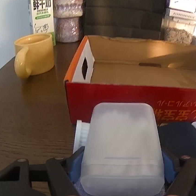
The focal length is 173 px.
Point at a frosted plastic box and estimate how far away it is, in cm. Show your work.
Location: (121, 151)
Opposite edges: (84, 150), (161, 150)
Size in pixels = 161 - 84 = 77 px
Real size ~ 5.5 cm
Depth = focal length * real size / size in pixels = 173 * 5.5 / 77 = 12.4 cm
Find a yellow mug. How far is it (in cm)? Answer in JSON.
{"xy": [34, 55], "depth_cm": 32.5}
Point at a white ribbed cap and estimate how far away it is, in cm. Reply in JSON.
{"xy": [81, 135], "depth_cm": 16.9}
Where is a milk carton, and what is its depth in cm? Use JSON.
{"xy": [40, 10], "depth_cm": 42.7}
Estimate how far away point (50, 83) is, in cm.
33.1
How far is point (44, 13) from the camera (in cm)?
43.9
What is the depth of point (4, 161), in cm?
17.7
